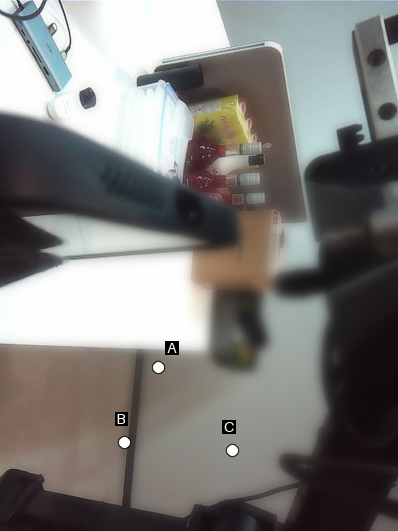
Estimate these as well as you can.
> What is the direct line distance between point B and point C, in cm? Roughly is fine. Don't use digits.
sixty-nine centimetres
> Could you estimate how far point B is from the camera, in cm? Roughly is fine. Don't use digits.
two hundred thirty-six centimetres
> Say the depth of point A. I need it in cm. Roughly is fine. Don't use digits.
two hundred forty-three centimetres
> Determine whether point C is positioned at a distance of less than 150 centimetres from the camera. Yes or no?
no
